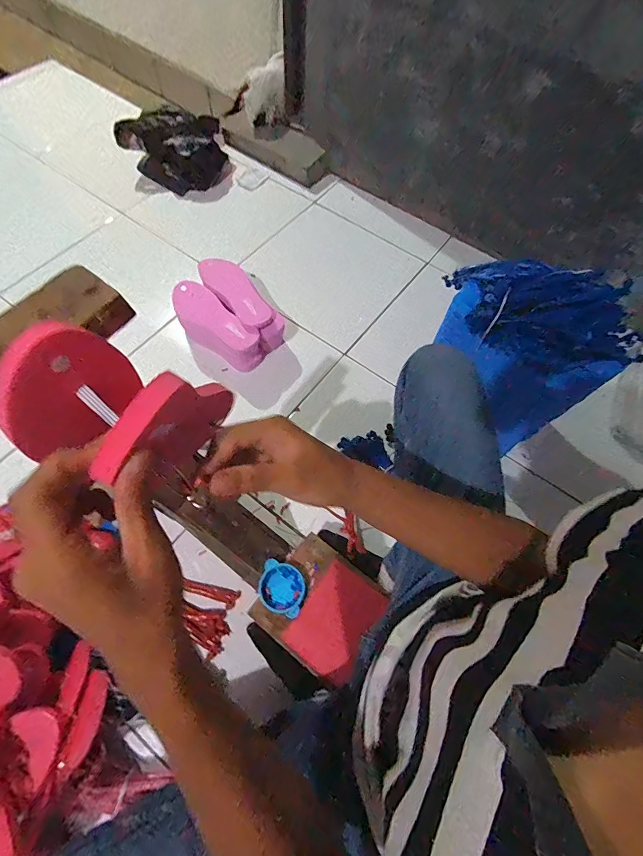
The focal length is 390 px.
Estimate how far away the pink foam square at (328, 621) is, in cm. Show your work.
Endpoints: (365, 576), (308, 666)
Physical span ~ 16.6 cm
Span in pixels = sqrt((365 - 308)**2 + (666 - 576)**2) = 107 px
Distance from the camera = focal length * physical span / span in pixels = 390 * 16.6 / 107 = 60.5 cm
